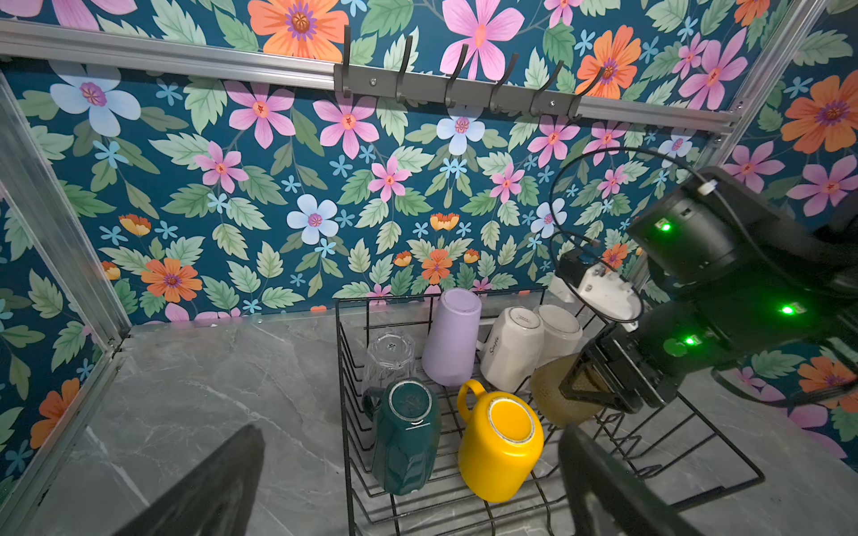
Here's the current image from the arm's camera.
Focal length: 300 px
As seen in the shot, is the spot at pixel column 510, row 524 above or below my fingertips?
Below
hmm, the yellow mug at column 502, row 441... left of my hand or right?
Right
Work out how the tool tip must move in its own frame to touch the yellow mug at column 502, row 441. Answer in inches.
Right: 3.6in; down: 8.0in; forward: 5.6in
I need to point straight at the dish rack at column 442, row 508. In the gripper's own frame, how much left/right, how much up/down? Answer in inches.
Right: 1.4in; down: 12.6in
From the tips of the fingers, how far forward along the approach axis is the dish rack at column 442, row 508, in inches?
~5.5in
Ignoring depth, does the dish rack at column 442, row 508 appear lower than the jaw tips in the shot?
Yes
